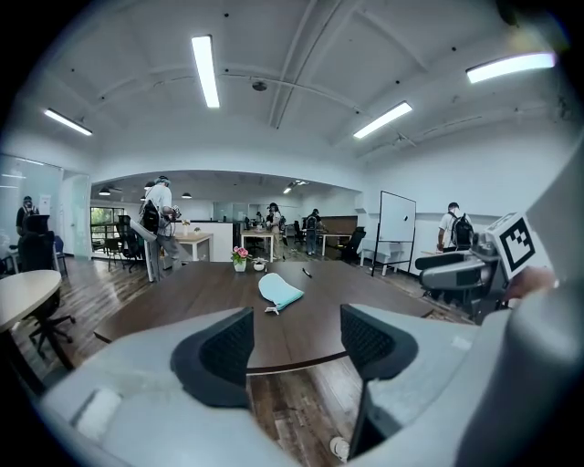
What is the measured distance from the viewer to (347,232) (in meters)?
4.257

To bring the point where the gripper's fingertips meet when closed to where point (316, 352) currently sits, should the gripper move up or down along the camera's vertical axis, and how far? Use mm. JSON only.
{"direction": "down", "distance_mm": 224}

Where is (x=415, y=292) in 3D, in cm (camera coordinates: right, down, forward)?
(204.6, 92.7, 183.5)

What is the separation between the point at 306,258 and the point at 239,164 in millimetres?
2916

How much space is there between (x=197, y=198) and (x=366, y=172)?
17.954ft

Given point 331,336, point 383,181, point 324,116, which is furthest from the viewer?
point 383,181

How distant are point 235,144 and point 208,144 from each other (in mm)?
612

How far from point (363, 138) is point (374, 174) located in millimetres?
1017

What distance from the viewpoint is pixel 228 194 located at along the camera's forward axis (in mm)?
4414

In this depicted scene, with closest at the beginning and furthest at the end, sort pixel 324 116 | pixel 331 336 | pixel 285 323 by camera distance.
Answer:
pixel 331 336
pixel 285 323
pixel 324 116

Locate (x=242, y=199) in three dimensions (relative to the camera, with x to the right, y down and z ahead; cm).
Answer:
(-190.4, -138.4, 459.3)

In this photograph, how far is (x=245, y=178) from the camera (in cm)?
449.6

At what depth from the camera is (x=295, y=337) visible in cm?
32.5

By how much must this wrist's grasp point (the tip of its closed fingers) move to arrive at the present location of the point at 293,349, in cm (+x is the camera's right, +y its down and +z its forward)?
(-1.5, 21.9, 17.3)

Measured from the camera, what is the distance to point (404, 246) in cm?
259.8

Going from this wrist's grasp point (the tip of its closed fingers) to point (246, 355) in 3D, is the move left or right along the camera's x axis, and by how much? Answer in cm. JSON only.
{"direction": "left", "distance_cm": 4.2}

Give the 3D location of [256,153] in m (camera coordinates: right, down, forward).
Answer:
(-0.867, -1.874, 2.704)

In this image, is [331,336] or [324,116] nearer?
[331,336]

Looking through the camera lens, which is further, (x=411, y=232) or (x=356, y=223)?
(x=356, y=223)

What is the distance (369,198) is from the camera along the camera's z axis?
3.426 metres

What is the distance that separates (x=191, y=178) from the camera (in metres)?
3.819

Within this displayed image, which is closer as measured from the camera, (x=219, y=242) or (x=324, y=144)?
(x=219, y=242)

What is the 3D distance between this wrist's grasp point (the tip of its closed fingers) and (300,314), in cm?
38.3

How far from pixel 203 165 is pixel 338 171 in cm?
322.5

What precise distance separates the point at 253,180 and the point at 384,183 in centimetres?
413.1

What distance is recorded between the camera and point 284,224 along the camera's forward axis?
11.710 ft

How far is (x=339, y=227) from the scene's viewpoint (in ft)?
15.121
